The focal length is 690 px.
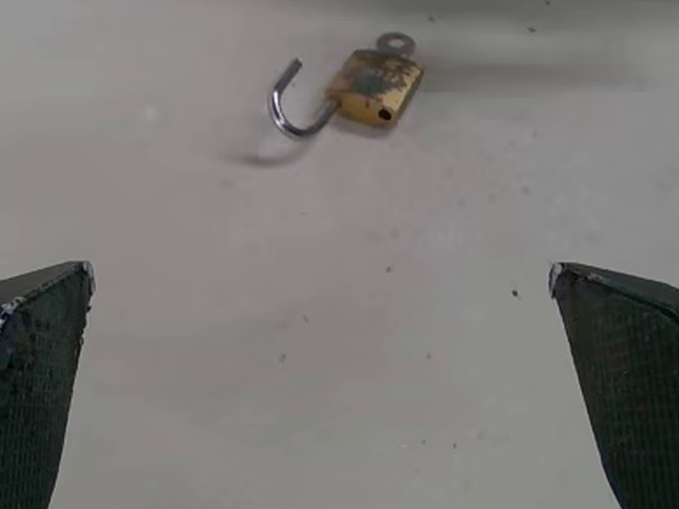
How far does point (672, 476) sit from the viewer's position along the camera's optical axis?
79 mm

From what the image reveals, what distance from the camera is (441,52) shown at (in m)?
0.22

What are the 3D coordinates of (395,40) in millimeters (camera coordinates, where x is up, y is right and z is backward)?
(68, 17, -220)

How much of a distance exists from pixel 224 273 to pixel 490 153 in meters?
0.08

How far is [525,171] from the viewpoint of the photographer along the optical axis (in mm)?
193

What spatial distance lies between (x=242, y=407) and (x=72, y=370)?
0.06 meters

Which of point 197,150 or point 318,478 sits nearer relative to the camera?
point 318,478

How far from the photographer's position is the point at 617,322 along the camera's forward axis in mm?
90

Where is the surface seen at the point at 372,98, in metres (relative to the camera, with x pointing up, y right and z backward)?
(0.046, 0.009, -0.204)

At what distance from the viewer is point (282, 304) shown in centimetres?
16.3

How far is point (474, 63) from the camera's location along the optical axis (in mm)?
216

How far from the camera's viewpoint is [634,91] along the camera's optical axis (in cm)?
21.1

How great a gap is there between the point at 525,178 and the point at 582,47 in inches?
2.30

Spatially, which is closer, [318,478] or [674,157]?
[318,478]

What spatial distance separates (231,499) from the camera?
0.423 feet

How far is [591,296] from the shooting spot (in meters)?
0.10

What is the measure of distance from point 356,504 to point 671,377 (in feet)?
0.24

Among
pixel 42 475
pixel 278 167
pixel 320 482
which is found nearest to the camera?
pixel 42 475

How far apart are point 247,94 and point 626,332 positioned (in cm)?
14.5

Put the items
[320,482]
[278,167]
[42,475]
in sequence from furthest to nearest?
1. [278,167]
2. [320,482]
3. [42,475]

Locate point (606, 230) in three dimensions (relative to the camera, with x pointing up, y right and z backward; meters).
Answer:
(0.006, 0.067, -0.181)

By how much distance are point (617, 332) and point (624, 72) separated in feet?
0.49

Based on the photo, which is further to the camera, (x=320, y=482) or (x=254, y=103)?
(x=254, y=103)
